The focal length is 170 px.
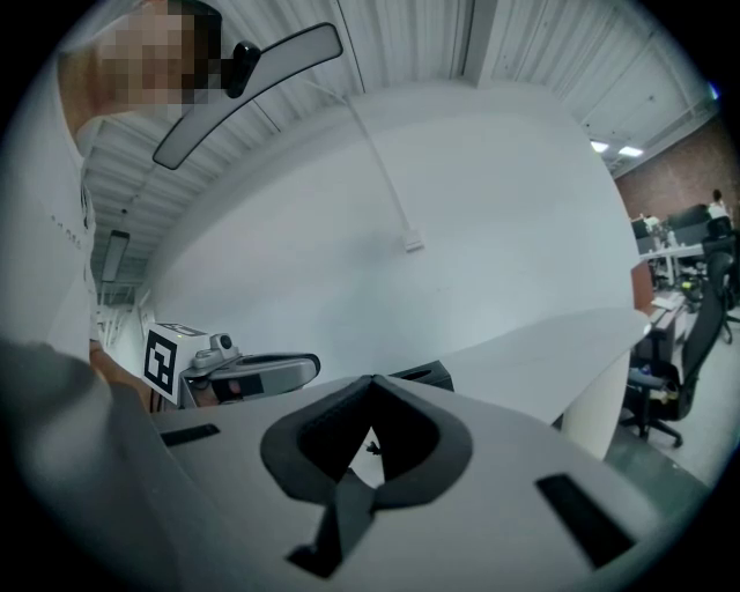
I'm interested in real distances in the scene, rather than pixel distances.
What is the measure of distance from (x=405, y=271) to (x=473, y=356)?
0.48 m

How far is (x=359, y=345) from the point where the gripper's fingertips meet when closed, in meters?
0.76

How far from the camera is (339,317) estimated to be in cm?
85.9

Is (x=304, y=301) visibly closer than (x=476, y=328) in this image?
No

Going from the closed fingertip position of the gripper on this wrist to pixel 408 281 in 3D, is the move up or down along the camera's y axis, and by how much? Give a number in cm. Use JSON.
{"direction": "up", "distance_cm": 10.6}

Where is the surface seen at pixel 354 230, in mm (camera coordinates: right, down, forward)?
(-83, -314, 848)

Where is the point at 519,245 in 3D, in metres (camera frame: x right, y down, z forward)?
(0.746, -0.237, 0.703)

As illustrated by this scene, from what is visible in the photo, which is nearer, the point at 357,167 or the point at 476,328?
the point at 476,328

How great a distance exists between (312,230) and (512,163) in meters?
1.22

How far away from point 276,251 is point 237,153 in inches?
41.81

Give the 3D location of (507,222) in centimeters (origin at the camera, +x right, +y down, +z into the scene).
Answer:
(68.7, -35.6, 71.5)

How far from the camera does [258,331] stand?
3.126 feet

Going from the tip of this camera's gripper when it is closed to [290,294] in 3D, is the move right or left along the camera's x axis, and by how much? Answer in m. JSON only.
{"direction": "left", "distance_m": 0.433}

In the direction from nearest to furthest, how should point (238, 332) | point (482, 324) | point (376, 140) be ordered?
1. point (482, 324)
2. point (376, 140)
3. point (238, 332)

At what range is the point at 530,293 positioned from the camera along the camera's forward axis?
693 mm

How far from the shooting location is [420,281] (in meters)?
0.79

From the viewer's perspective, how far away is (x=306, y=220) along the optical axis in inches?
35.32

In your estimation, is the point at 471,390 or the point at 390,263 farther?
the point at 390,263

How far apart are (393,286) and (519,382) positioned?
61.3cm

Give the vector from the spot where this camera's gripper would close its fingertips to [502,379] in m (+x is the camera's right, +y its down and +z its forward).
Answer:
(0.414, 0.216, 0.326)

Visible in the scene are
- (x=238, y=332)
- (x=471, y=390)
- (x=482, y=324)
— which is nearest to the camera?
(x=471, y=390)

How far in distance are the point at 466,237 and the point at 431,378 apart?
65.8 centimetres

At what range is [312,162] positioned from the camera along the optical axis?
0.90 metres

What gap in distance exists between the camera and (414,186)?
0.80 metres

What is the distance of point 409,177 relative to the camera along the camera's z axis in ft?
2.62

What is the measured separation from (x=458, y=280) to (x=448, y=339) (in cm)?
28.0

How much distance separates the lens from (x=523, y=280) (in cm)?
70.1
